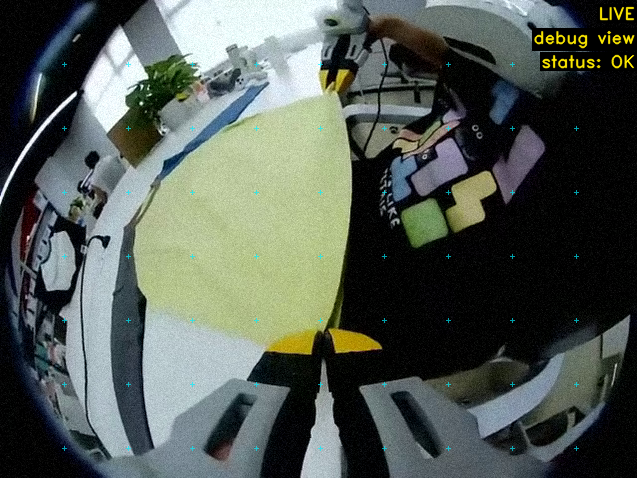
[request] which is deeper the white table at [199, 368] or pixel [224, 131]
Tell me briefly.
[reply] It would be pixel [224, 131].
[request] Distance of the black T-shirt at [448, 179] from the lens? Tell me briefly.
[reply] It's about 16.1 centimeters away.
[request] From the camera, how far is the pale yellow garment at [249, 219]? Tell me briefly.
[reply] About 19.1 centimeters from the camera.
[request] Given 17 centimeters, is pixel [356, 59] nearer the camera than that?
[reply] nope
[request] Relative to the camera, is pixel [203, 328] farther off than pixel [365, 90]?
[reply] nope
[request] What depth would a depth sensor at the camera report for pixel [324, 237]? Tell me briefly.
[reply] Around 16.0 centimeters.
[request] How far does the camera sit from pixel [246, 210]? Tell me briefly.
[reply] It's about 19.9 centimeters away.
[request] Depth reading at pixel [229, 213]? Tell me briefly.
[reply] Around 20.4 centimeters.
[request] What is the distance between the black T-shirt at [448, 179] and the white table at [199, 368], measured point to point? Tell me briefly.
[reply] approx 26.9 centimeters
